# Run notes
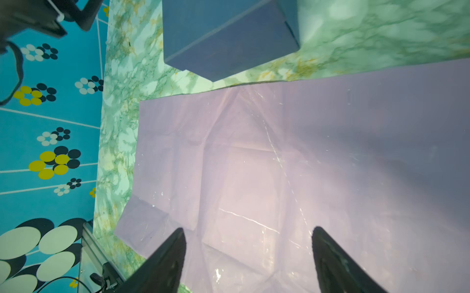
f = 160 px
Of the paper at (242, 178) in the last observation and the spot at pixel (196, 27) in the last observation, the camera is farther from the paper at (242, 178) in the last observation.
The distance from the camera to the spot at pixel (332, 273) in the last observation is 6 cm.
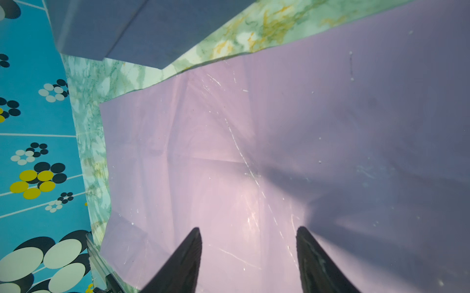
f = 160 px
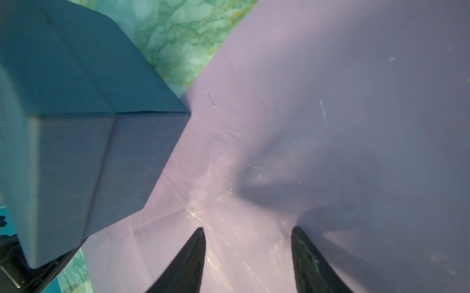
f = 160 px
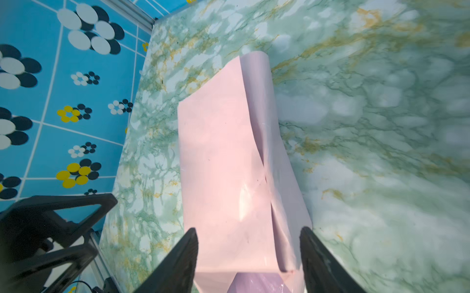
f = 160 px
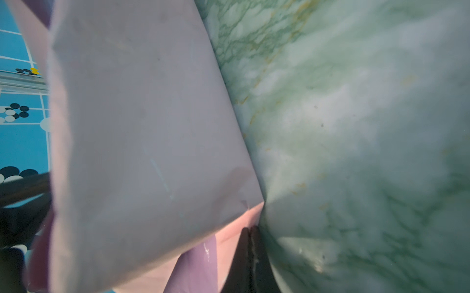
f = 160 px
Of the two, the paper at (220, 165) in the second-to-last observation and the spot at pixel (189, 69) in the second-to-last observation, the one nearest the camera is the paper at (220, 165) in the second-to-last observation.
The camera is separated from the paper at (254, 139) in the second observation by 12 cm.
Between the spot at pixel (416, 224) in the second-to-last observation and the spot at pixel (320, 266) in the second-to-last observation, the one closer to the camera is the spot at pixel (320, 266) in the second-to-last observation.
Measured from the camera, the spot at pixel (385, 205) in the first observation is 13 cm away.
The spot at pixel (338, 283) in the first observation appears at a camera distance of 6 cm.
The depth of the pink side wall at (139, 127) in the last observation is 6 cm.
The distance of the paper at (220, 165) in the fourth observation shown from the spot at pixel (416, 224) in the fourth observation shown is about 19 cm.
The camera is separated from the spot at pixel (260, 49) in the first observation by 17 cm.
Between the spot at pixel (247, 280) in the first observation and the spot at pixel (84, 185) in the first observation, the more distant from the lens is the spot at pixel (84, 185) in the first observation.
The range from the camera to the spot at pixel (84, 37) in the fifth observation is 6 cm.
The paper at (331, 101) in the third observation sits 8 cm from the camera.
